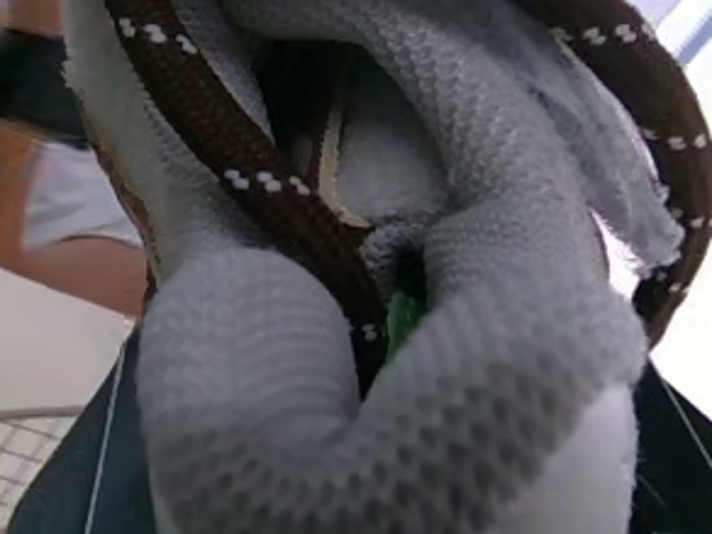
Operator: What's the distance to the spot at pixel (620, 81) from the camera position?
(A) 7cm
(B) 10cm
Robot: (A) 7cm
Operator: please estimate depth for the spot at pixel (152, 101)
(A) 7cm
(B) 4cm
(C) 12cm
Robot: (A) 7cm
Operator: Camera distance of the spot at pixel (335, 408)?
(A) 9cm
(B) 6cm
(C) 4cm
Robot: (B) 6cm
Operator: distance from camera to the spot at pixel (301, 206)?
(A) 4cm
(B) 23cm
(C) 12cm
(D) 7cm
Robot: (D) 7cm
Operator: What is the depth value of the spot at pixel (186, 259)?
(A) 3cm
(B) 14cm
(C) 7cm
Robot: (C) 7cm
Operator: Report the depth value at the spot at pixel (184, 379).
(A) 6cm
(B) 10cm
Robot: (A) 6cm
